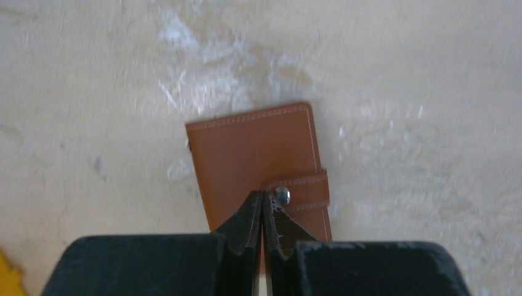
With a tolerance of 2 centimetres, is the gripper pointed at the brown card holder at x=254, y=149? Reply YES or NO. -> YES
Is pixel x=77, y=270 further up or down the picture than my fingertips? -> down
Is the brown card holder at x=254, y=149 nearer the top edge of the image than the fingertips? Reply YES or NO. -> YES
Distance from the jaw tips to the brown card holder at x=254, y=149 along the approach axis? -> 3.0 centimetres
